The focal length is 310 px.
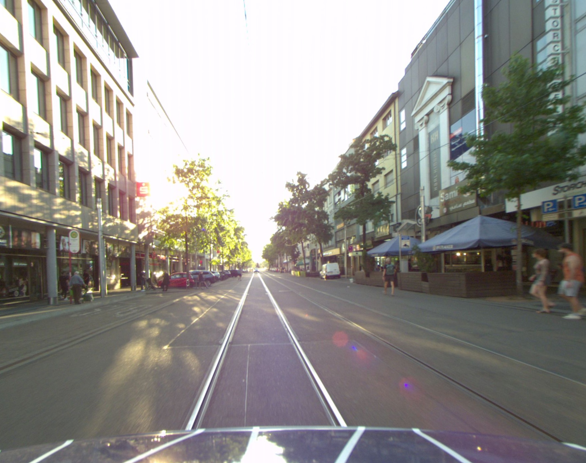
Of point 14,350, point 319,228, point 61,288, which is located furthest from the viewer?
point 319,228

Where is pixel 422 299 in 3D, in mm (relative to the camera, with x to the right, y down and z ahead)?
(5622, 3069, 14280)

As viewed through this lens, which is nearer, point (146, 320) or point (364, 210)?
point (146, 320)

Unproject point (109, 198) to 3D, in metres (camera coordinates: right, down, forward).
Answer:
(-12.67, -2.29, 20.40)

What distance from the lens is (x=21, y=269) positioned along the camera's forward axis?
18.0m

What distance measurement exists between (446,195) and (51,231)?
68.7ft

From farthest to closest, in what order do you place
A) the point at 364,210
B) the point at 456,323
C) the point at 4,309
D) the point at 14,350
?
the point at 364,210
the point at 4,309
the point at 456,323
the point at 14,350

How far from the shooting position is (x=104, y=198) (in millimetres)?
19190

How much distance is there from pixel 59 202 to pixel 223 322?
1150cm

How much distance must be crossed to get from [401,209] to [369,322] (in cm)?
2253

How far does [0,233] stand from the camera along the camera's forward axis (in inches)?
434

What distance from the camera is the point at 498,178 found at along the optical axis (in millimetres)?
10697

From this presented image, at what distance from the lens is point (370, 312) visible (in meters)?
11.0

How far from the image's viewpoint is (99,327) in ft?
29.8

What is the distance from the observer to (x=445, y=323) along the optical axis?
340 inches

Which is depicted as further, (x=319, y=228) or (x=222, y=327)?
(x=319, y=228)

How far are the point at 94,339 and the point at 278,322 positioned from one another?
16.9 feet

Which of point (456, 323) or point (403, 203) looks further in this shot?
point (403, 203)

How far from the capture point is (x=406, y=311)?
35.9 feet

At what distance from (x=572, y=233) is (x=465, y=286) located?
583 cm

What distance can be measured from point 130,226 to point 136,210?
201 centimetres

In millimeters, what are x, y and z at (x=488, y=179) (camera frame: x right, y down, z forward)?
(6244, -1579, 11307)

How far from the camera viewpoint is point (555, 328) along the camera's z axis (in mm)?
7665
